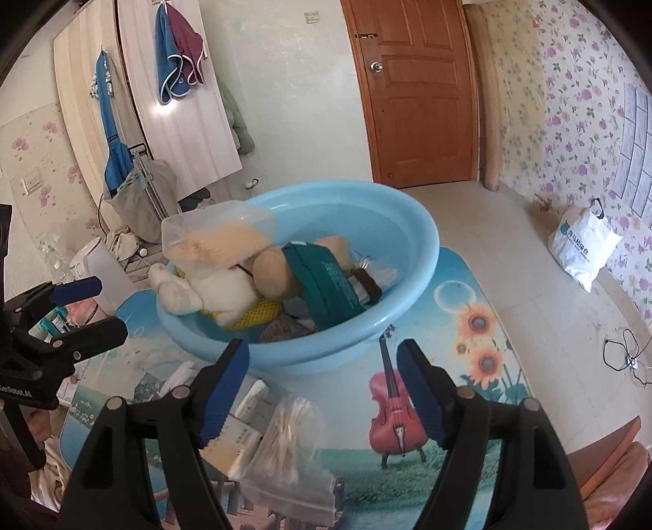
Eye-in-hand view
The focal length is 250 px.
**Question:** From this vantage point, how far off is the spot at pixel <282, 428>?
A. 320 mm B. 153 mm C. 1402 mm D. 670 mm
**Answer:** B

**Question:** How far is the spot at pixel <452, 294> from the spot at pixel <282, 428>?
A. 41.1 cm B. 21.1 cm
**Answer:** B

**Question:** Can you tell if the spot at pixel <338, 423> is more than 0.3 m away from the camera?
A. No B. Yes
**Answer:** A

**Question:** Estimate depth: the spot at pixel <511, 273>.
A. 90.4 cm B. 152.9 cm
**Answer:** A

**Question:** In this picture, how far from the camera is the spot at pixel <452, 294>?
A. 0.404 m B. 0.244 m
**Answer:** B

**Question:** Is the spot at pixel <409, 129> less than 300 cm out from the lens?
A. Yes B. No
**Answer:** A

